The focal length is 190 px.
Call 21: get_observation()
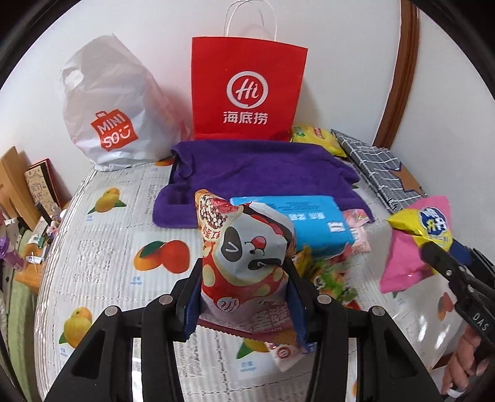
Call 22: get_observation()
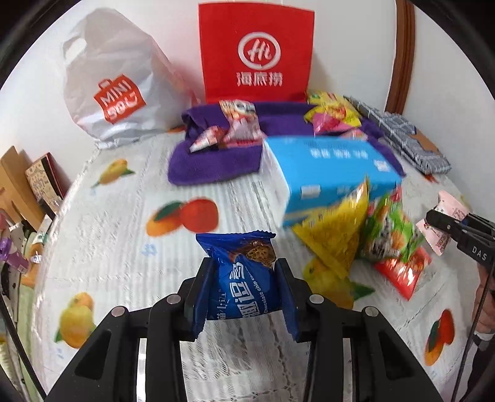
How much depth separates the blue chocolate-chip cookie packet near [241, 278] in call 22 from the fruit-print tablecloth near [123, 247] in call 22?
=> 74 mm
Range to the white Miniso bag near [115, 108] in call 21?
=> 245 mm
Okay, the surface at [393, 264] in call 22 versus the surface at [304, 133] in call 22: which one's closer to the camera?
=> the surface at [393, 264] in call 22
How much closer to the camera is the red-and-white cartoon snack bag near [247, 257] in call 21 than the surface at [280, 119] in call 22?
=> 278 mm
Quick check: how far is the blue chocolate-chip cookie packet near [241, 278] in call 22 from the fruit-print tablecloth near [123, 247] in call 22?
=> 148 mm
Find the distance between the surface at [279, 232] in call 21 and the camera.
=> 86 mm
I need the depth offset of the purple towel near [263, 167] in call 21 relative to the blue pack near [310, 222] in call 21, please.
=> 169 mm
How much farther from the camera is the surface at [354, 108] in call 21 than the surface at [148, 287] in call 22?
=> 349 mm
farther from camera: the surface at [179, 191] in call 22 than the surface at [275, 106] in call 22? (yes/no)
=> no
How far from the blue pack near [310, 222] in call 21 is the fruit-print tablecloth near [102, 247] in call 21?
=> 301 mm
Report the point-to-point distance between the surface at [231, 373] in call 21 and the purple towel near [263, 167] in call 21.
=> 366 mm
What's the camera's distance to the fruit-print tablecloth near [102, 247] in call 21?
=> 230 mm
